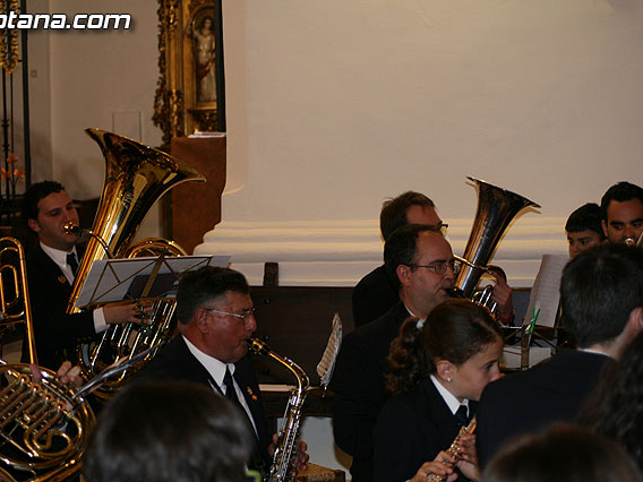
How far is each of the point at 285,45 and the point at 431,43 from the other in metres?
0.83

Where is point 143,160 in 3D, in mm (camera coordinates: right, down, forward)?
(-859, -390, 9626)

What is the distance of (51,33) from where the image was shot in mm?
25865

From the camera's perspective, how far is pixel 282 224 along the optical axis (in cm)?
1126

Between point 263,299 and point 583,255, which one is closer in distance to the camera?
point 583,255

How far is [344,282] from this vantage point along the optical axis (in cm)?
1087

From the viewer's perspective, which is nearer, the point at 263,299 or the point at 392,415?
the point at 392,415

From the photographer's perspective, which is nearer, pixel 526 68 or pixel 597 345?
pixel 597 345

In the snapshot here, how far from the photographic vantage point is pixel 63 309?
9322mm

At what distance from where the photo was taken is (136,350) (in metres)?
9.13

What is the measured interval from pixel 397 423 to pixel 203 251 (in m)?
5.27

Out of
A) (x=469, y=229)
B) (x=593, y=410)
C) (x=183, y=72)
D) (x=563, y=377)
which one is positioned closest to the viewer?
(x=593, y=410)

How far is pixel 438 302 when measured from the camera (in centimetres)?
746

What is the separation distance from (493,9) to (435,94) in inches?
22.3

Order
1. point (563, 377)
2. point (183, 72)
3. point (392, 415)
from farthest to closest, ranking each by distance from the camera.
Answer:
point (183, 72) → point (392, 415) → point (563, 377)

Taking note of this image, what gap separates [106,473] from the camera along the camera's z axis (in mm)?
2813

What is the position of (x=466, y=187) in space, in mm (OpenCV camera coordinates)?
(808, -299, 11092)

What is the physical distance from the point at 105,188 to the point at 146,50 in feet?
51.5

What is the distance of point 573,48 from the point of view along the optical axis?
11.0 m

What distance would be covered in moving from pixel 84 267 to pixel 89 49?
54.5 ft

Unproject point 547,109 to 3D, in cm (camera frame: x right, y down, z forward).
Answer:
(124, -73, 1101)

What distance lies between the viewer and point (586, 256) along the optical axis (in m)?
5.12

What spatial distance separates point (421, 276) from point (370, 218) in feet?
12.0
